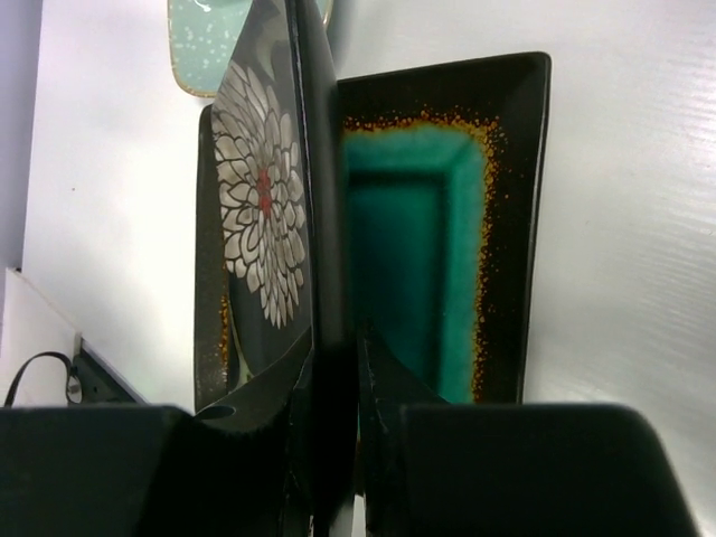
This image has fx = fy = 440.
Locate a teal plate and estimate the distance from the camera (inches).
425,257, 7.6 in
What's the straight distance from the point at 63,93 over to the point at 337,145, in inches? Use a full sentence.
In the real scene, the point at 63,93 and the point at 337,145 are separated by 17.2 in, point to point.
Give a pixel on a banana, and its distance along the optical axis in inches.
I can't answer that: there isn't a banana in the photo.
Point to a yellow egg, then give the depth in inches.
I don't see any yellow egg in this image.
